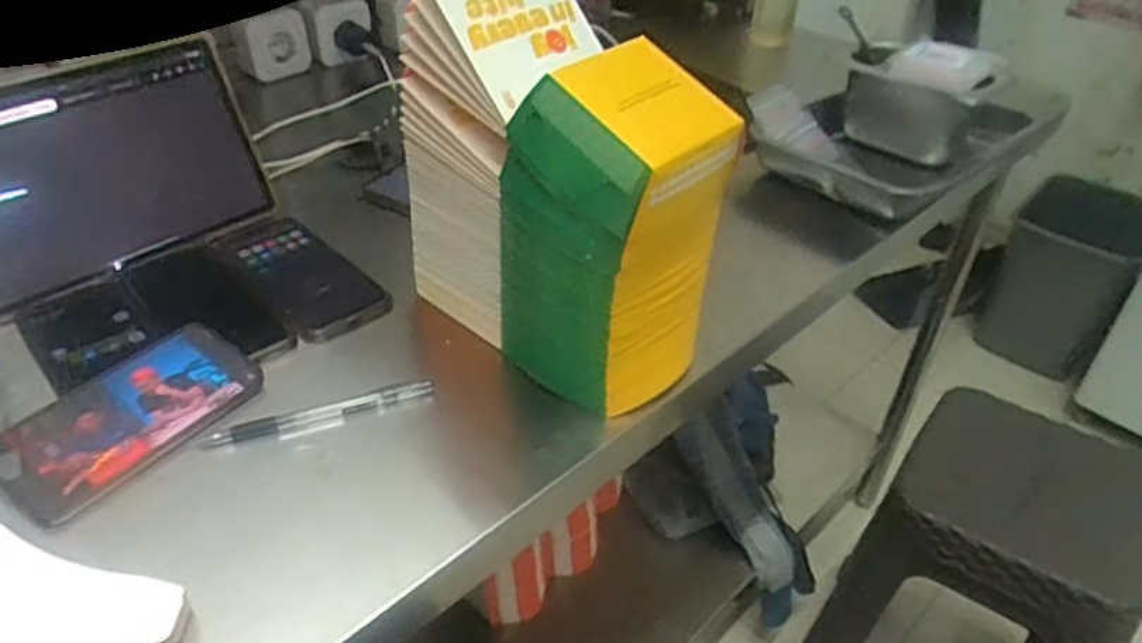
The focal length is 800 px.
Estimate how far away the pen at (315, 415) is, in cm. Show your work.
Edge pixels: (197, 446), (434, 388)
Real size across the line of sight ≈ 16.8 cm
Size in the image = sqrt((434 - 197)^2 + (446 - 388)^2) = 244 px
Depth = focal length * real size / size in the image = 800 * 16.8 / 244 = 55.1 cm
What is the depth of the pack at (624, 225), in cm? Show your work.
Edge pixels: (648, 38), (563, 398)
Real size across the line of sight ≈ 24.8 cm
Size in the image = sqrt((648 - 563)^2 + (398 - 38)^2) = 370 px
Depth = focal length * real size / size in the image = 800 * 24.8 / 370 = 53.6 cm
